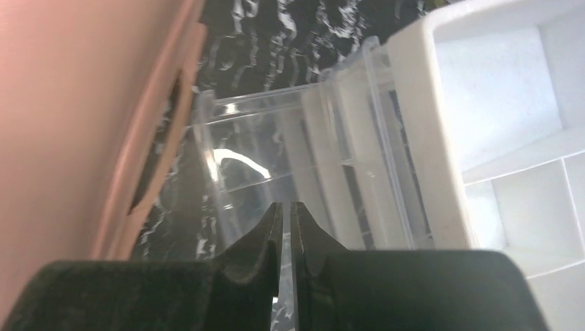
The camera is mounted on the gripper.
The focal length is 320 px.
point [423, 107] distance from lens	0.185 meters
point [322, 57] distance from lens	0.413 meters
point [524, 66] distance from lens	0.246 meters
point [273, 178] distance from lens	0.374 meters
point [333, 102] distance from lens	0.264 meters
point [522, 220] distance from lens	0.210 meters
